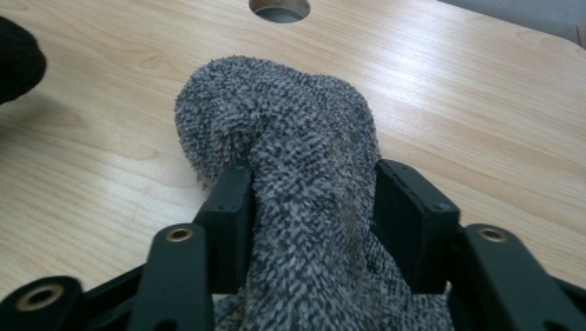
### Depth reading at the spot at pixel (503, 233)?
A. 6.6 cm
B. 2.8 cm
C. 4.3 cm
D. 1.8 cm
A

### How much distance separates the camera from the spot at pixel (506, 83)?
A. 12.6 cm
B. 21.5 cm
B

### The spot at pixel (271, 141) to the spot at pixel (506, 83), how far?
A. 10.3 cm
B. 86.9 cm
C. 42.7 cm
D. 20.9 cm
D

